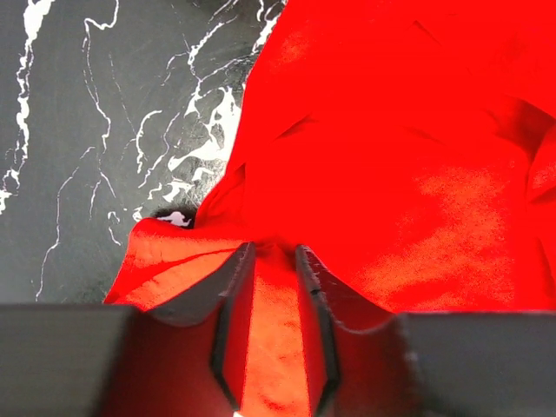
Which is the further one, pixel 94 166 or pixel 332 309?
pixel 94 166

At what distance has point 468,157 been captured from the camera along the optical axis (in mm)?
165

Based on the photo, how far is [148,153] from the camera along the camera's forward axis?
7.81 inches

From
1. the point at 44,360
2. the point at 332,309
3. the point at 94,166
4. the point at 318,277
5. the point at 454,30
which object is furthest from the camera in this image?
the point at 94,166

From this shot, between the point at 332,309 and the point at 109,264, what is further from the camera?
the point at 109,264

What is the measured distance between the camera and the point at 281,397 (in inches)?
8.59

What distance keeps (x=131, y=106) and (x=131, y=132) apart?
1.5 centimetres

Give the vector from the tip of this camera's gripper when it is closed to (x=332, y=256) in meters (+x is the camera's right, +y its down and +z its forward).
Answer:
(0.031, 0.005, 0.035)

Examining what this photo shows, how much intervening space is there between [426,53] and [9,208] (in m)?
0.270

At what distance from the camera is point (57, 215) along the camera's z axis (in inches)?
8.73

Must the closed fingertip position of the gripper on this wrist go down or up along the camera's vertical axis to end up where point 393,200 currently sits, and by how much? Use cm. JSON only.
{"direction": "up", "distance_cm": 2.5}

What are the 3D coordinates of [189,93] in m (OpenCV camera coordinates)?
(-0.049, -0.065, 0.185)

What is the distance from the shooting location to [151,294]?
0.682 ft

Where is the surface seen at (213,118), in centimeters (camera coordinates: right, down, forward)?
(-3.6, -5.1, 18.7)

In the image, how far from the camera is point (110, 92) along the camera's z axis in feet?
0.631

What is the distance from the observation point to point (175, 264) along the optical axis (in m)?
0.195

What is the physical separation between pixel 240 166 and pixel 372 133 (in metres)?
0.069

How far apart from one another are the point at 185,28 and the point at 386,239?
0.153 metres

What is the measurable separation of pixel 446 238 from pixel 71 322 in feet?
0.591

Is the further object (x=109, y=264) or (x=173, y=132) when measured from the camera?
(x=109, y=264)

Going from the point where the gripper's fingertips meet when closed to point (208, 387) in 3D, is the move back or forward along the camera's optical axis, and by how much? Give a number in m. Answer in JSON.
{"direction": "back", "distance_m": 0.089}

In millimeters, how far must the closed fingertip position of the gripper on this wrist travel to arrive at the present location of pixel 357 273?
59

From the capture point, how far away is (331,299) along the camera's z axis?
0.288 ft

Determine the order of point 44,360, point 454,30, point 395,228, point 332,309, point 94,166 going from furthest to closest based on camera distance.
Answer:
point 94,166 → point 395,228 → point 454,30 → point 332,309 → point 44,360

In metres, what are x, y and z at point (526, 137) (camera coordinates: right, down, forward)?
(0.117, -0.035, 0.158)

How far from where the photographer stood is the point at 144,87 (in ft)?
0.617

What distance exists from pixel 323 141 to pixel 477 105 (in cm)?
7.3
